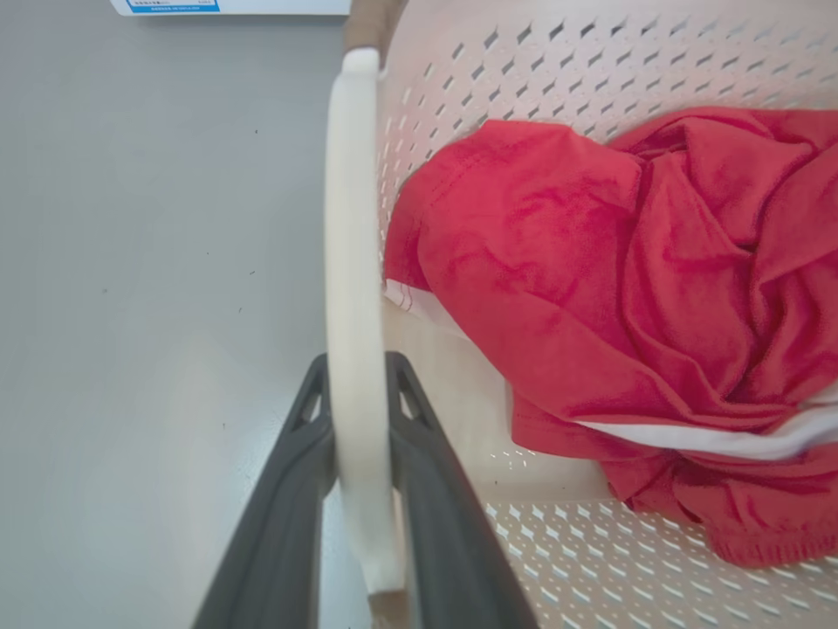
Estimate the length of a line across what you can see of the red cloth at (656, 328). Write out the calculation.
Actual size ≈ 18.4 cm
Edges: (656, 120), (656, 510)
Size in the image = 510 − 120 = 390 px
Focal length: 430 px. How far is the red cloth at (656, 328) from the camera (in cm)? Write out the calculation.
Depth = focal length × actual size / size in the image = 430 × 18.4 / 390 = 20.3 cm
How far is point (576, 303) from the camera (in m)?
0.20
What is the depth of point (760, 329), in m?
0.17
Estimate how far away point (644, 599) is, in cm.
14.9
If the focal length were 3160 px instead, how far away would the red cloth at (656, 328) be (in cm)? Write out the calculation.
Depth = focal length × actual size / size in the image = 3160 × 18.4 / 390 = 149.1 cm
